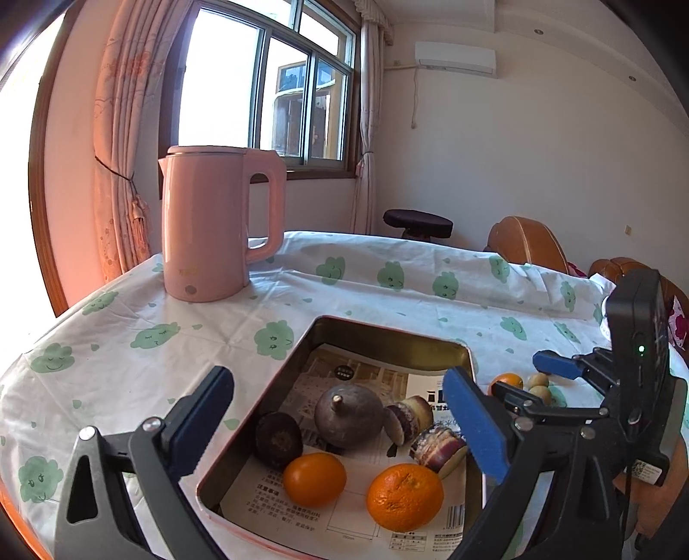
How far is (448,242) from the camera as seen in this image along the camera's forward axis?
236.3 centimetres

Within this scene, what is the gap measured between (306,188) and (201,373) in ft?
5.424

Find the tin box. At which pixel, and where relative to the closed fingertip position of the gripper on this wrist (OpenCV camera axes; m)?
(390, 336), offset (0.050, 0.004, 0.110)

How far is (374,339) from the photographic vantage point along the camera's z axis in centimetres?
24.7

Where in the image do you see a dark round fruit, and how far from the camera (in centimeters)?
[278,440], 14.9 centimeters

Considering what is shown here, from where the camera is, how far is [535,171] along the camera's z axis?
1696 millimetres

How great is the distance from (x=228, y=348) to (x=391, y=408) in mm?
177

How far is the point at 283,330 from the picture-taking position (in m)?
0.298

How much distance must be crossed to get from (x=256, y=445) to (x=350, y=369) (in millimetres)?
125

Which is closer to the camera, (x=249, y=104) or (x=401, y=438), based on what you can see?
(x=401, y=438)

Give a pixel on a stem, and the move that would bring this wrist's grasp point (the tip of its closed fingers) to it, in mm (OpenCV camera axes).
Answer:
(337, 401), offset (1, 28, 17)

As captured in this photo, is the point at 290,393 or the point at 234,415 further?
the point at 290,393

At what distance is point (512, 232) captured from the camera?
4.375 ft

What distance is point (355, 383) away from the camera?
0.234 meters

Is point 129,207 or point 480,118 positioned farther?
point 480,118

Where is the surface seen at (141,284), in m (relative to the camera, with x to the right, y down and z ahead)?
(-0.300, -0.016, 0.324)

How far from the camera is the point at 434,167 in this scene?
7.049 ft

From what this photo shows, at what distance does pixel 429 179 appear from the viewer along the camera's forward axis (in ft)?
7.271

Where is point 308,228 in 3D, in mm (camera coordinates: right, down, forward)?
(-206, -469, 1827)

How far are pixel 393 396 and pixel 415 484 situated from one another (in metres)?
0.106
